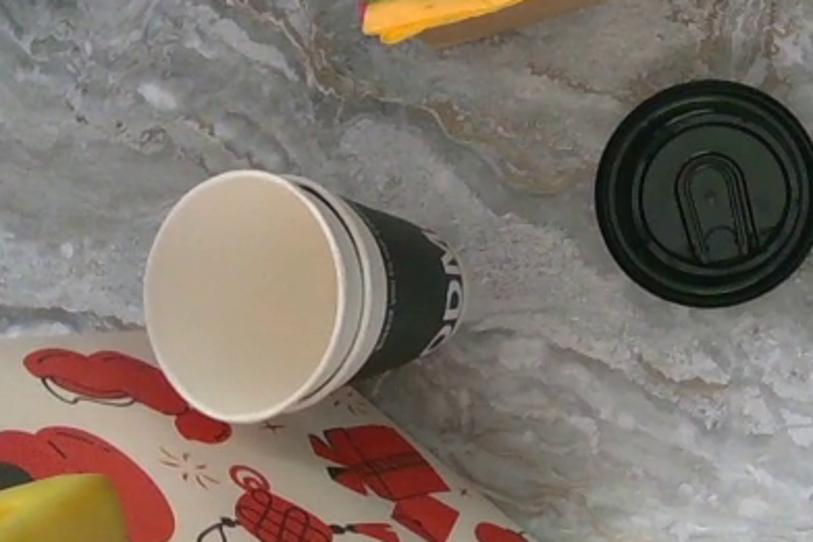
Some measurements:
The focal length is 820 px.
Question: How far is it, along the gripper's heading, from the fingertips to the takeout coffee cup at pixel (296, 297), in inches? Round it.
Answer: 7 inches

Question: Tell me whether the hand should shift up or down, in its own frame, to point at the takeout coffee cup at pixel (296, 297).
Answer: down

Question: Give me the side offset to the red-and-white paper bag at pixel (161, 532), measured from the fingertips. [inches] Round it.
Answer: 4 inches to the left

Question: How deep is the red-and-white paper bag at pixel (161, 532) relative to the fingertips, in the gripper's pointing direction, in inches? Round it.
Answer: 4 inches

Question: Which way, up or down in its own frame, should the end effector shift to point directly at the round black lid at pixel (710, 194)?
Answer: down

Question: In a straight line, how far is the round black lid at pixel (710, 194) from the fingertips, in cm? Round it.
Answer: 26 centimeters

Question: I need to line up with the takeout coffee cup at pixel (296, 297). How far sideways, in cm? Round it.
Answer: 8 centimeters to the left

